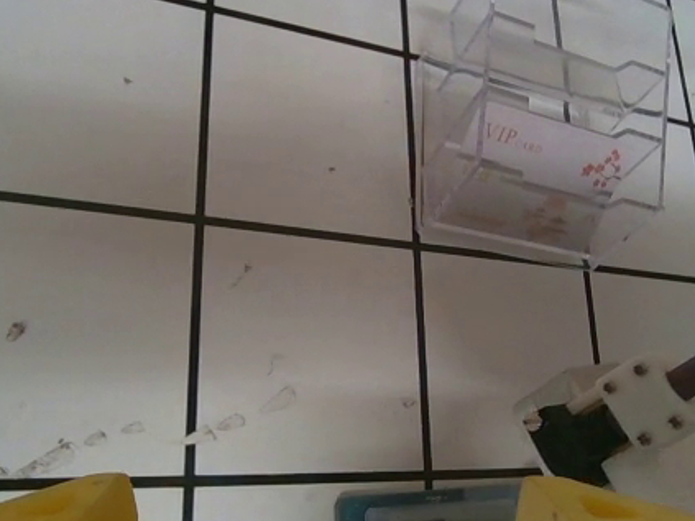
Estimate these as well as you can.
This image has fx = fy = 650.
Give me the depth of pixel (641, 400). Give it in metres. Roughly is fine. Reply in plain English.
Pixel (641, 400) sits 0.16 metres from the camera.

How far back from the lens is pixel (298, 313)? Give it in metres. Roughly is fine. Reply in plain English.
Pixel (298, 313) sits 0.27 metres from the camera.

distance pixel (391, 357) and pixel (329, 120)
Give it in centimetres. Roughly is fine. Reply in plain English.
The estimated distance from pixel (329, 120) to pixel (391, 357) is 11 centimetres.

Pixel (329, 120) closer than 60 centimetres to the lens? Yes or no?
Yes.

